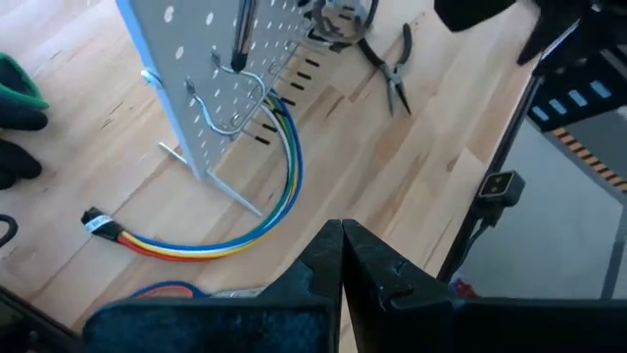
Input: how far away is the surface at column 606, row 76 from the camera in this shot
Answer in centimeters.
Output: That's 63.8 centimeters.
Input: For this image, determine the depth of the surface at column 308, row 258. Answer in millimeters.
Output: The camera is 75 millimeters from the surface at column 308, row 258.
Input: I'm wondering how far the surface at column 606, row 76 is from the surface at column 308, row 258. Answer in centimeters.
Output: Estimated: 85.0 centimeters.
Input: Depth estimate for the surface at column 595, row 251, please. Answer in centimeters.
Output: 162.4 centimeters.
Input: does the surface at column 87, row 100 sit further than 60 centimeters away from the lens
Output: nope
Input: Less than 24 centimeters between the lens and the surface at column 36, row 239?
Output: nope
